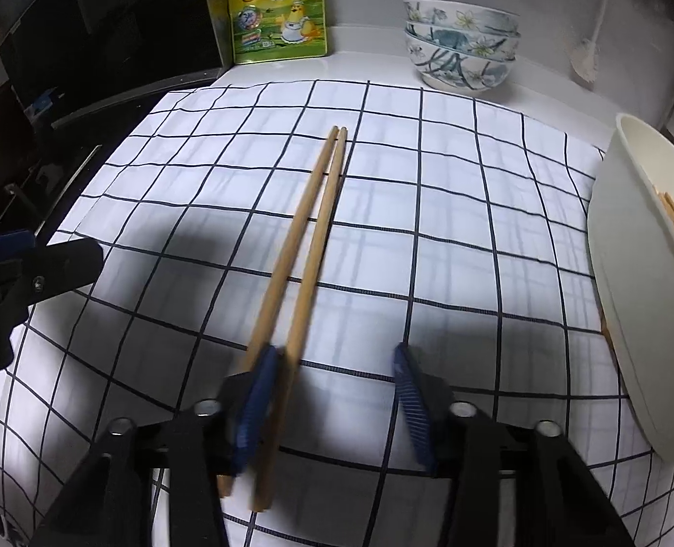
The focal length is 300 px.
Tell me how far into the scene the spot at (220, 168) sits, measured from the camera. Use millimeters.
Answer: It's about 191 millimeters away.
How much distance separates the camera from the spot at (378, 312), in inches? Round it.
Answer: Looks like 5 inches.
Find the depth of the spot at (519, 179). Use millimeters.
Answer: Approximately 182 millimeters.
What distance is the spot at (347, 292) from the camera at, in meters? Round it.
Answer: Maybe 0.14 meters.
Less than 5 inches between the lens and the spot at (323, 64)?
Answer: No
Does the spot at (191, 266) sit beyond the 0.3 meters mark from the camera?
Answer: No
